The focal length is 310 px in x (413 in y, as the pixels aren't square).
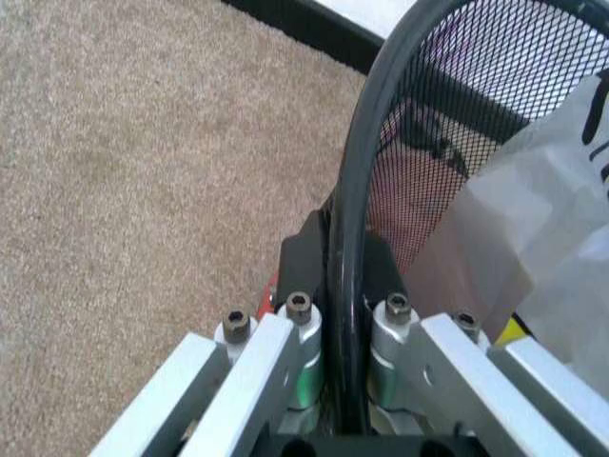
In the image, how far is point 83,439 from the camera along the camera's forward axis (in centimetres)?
25.9

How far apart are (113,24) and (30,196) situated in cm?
16.7

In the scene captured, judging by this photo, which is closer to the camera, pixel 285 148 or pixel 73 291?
pixel 73 291

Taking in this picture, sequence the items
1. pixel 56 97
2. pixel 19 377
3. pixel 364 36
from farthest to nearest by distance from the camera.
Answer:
pixel 364 36 → pixel 56 97 → pixel 19 377

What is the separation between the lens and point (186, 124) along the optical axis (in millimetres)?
349

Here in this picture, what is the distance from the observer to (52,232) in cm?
28.5

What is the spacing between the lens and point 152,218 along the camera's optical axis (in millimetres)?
316

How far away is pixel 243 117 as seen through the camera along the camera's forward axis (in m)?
0.374

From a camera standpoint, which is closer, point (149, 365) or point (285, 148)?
point (149, 365)

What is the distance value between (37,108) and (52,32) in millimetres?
68

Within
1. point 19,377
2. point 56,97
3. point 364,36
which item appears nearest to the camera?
point 19,377

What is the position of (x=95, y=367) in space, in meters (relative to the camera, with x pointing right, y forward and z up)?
(-0.184, 0.274, -0.089)

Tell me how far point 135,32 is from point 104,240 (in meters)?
0.185

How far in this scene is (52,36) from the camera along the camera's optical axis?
320mm

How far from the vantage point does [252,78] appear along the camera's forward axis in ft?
1.277

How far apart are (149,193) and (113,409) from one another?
0.155 metres

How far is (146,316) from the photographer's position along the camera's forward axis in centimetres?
29.6

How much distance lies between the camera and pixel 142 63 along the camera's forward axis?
34.7 cm

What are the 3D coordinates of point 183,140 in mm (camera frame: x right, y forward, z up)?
(-133, 344, 77)

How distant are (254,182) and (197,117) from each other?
3.36 inches

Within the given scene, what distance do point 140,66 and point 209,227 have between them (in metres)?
0.159

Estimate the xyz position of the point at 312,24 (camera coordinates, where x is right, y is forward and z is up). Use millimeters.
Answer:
(13, 400, 203)

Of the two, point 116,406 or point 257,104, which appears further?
point 257,104
